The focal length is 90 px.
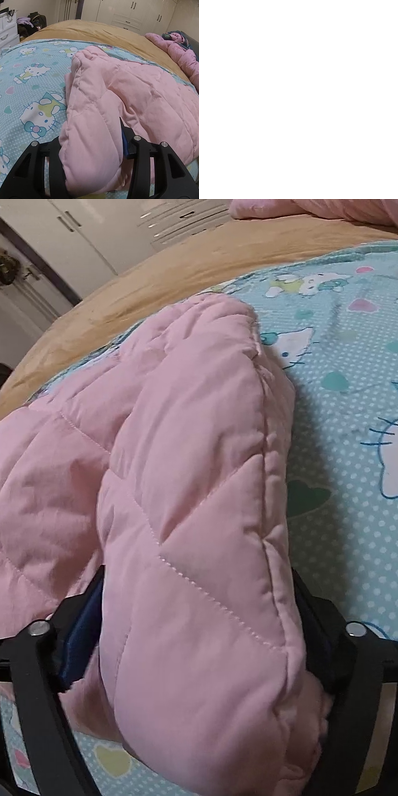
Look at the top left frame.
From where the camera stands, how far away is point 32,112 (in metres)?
0.16

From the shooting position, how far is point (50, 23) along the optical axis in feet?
6.18

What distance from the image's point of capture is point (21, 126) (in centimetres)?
13.6

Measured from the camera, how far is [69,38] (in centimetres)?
45.0

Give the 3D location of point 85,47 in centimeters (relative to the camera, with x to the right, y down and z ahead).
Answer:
(-6.7, -24.9, 39.5)

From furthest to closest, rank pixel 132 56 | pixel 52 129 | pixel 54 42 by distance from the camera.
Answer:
pixel 132 56, pixel 54 42, pixel 52 129

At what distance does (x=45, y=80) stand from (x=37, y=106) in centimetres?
8.8

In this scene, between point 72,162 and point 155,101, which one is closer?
point 72,162

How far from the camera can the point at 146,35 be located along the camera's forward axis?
123.2 centimetres

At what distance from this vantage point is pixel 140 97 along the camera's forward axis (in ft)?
0.40

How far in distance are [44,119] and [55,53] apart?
280 mm

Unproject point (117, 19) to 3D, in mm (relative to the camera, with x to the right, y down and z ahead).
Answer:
(462, -2027, 1701)

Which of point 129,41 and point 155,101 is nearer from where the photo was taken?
point 155,101

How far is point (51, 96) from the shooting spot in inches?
8.02

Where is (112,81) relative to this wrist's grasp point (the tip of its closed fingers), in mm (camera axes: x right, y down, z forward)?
(20, -59, 7)

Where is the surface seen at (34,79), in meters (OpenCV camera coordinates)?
(-0.188, -0.057, 0.222)

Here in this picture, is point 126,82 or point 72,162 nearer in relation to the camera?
point 72,162

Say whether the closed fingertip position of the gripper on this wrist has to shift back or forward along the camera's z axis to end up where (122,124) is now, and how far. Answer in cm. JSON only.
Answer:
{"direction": "back", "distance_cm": 2.9}

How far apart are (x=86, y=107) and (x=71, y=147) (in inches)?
1.51

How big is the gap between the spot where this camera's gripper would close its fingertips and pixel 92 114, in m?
0.05

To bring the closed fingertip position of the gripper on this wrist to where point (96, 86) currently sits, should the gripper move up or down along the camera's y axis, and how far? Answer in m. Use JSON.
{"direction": "up", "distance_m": 0.048}

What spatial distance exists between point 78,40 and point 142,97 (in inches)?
18.43

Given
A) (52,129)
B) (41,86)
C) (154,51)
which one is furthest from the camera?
(154,51)

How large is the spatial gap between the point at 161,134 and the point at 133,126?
38mm

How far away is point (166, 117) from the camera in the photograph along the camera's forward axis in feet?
0.33

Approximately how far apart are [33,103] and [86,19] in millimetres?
2567

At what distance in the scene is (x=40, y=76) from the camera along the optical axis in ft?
0.77
